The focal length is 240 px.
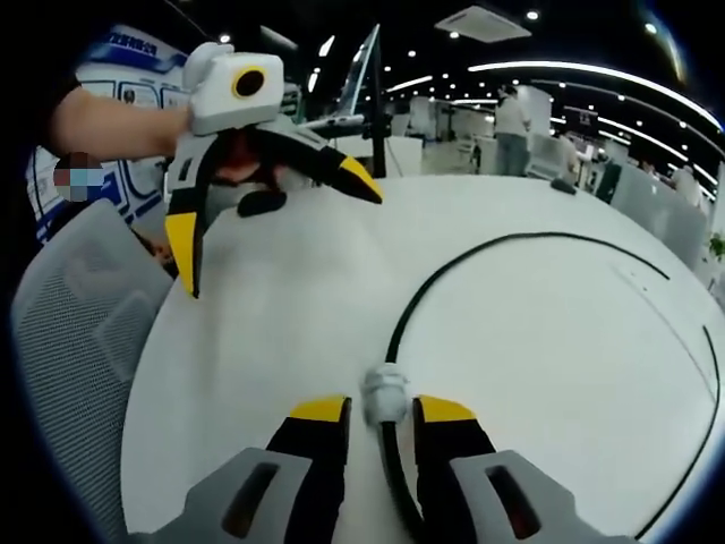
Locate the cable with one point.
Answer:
(446,268)

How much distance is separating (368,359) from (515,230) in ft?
0.924

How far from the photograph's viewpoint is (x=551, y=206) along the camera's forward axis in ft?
1.313

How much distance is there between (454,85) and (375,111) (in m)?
5.899

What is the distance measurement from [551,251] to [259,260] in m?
0.364

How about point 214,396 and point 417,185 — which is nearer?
point 214,396

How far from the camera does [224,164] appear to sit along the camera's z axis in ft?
0.556

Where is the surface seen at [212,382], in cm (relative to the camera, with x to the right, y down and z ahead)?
(-10.9, 7.0, 12.9)

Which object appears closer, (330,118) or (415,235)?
(415,235)

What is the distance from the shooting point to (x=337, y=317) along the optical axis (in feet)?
0.585

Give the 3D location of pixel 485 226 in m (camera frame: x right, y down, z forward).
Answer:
(0.160, -0.077, 0.302)

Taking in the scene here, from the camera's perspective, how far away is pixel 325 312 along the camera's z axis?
184 mm

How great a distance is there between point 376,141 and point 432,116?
5503 mm

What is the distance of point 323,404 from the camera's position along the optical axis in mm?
95

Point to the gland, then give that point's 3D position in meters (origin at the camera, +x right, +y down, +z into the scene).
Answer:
(386, 394), at (0.008, 0.058, 0.113)

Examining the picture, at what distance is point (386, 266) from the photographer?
0.753ft

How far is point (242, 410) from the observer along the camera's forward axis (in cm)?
11.5

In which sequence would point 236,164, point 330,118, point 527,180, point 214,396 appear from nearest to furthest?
1. point 214,396
2. point 236,164
3. point 330,118
4. point 527,180

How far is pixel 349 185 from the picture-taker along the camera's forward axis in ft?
0.629
